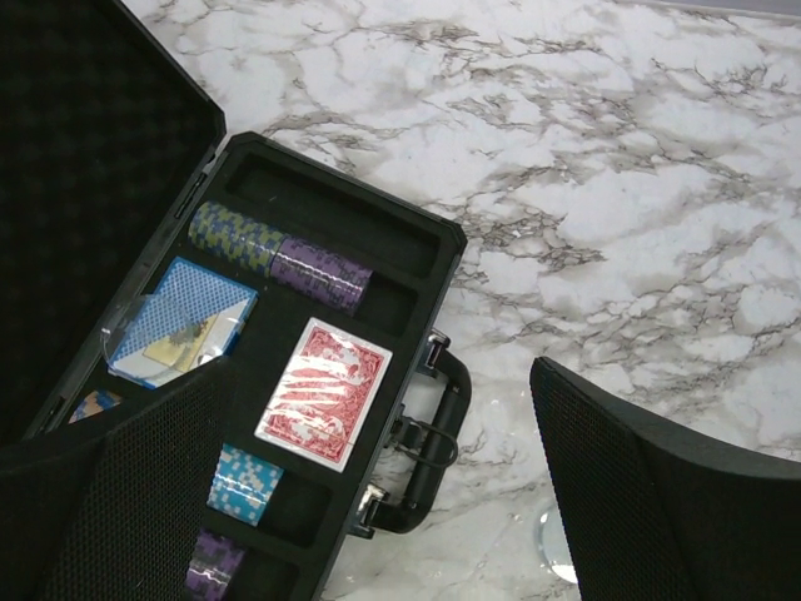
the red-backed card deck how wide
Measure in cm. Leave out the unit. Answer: 6.4
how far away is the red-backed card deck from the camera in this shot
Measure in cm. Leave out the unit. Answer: 34.3
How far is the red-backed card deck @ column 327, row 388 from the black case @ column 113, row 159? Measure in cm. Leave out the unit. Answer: 22.3
